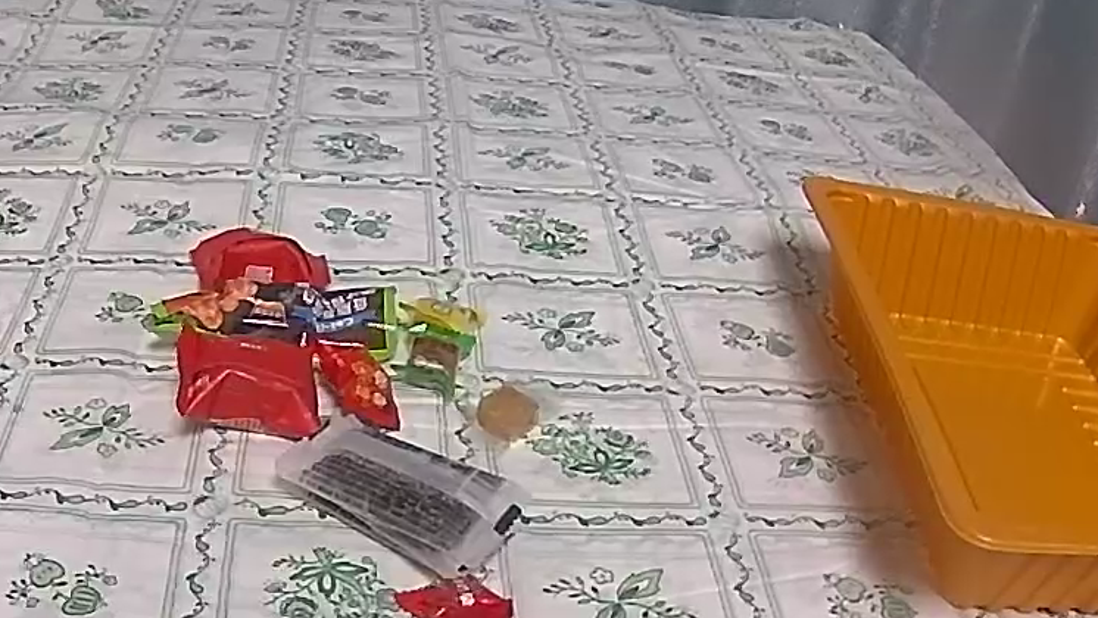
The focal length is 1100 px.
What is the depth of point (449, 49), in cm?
78.3
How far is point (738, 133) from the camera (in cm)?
72.1
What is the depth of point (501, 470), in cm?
44.6
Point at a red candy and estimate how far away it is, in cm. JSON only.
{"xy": [234, 381], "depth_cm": 43.0}
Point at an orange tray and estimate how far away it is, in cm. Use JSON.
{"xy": [1085, 455], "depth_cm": 49.0}
